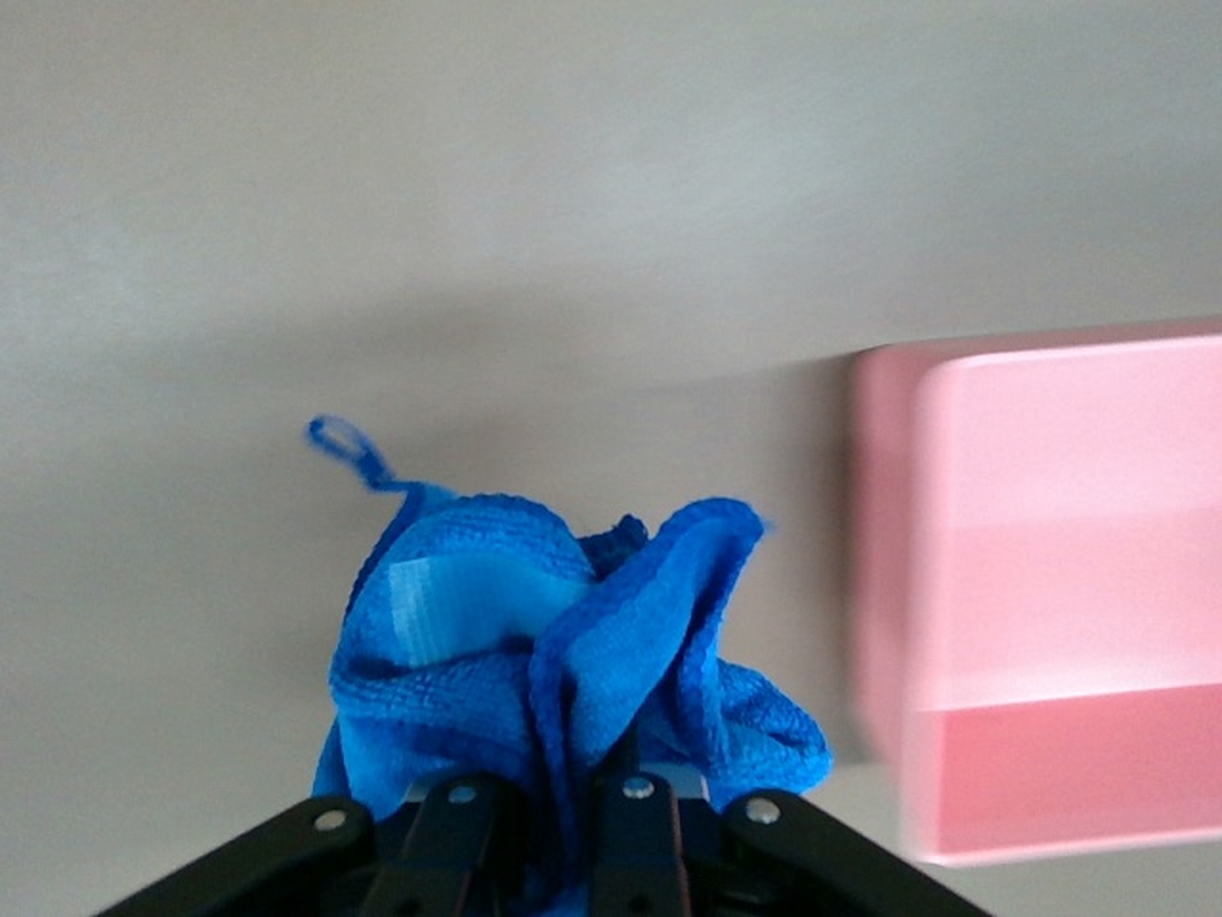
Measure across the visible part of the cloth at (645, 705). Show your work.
Real size ~ 11.5 cm
Opposite edges: (338, 642), (826, 743)
Size in pixels = sqrt((826 - 338)**2 + (743 - 642)**2) = 498 px
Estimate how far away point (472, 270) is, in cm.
34.6
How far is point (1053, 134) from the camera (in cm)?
34.1
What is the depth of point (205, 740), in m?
0.409
